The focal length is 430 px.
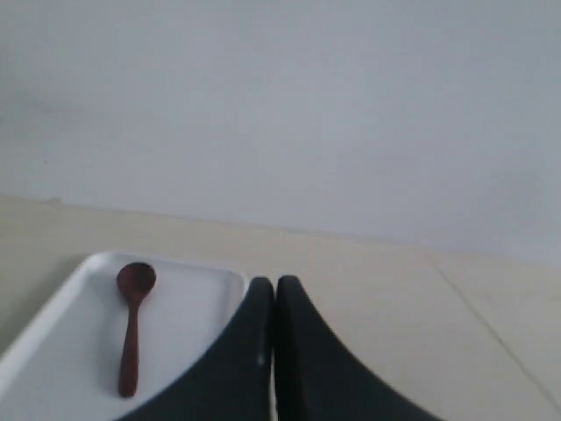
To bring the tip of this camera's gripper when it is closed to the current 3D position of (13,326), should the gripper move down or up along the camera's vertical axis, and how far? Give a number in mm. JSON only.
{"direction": "down", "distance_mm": 93}

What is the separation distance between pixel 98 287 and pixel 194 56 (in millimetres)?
318

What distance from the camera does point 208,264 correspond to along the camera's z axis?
554 mm

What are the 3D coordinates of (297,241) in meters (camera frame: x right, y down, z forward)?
(0.030, 0.079, 0.687)

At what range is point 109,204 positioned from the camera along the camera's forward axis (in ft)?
2.169

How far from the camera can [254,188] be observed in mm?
670

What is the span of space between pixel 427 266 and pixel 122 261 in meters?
0.457

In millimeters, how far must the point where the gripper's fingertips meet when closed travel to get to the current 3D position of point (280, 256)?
513

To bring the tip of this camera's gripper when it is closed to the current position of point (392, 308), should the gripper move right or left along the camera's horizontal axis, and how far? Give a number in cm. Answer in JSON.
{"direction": "right", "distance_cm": 14.6}

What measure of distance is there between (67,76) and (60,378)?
0.395m

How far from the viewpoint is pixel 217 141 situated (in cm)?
63.6

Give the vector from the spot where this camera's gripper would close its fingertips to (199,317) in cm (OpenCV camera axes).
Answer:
(-8.5, 10.4, 34.8)

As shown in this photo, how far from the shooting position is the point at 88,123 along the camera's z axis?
61.1 cm

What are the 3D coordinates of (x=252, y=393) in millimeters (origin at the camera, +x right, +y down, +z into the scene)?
(-4, 31, 66)

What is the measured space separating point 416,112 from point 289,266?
0.290m

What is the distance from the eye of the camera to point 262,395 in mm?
66

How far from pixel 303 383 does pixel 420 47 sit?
60.4 centimetres

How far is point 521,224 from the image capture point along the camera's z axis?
724mm

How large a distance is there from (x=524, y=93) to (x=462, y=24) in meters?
0.145

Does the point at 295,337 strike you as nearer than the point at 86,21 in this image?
Yes

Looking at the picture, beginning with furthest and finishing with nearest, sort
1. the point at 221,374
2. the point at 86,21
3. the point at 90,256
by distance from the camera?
1. the point at 86,21
2. the point at 90,256
3. the point at 221,374

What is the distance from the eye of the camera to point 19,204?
617 millimetres

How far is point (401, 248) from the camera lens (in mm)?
735

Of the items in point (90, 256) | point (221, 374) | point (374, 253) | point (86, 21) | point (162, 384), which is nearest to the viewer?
point (221, 374)

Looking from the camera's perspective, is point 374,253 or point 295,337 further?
point 374,253

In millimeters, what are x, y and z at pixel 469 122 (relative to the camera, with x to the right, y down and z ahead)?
(283, -104, 648)
